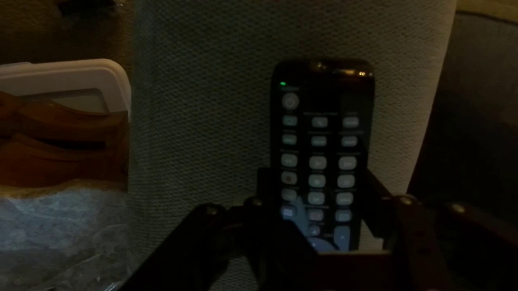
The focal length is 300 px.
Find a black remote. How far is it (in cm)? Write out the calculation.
Location: (322, 88)
Edge pixels: (271, 154), (367, 156)
Apparent span = √((367 − 271)² + (156 − 154)²) = 96 px
Real span ≈ 4.8 cm
Distance = focal length × real span / apparent span = 300 × 4.8 / 96 = 15.0 cm
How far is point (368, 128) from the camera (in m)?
0.14
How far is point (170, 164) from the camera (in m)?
0.20
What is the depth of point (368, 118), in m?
0.14
